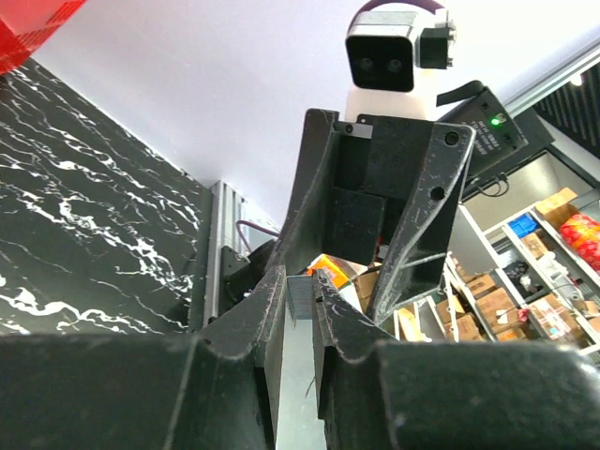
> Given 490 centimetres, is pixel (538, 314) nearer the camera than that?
yep
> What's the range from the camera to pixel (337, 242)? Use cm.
26 centimetres or so.
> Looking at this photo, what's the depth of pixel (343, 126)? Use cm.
Its depth is about 24 centimetres.
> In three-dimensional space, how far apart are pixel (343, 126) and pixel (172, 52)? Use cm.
Somewhere around 54 centimetres.
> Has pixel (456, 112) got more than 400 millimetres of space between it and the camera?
nope
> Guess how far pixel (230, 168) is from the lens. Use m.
0.84 metres.
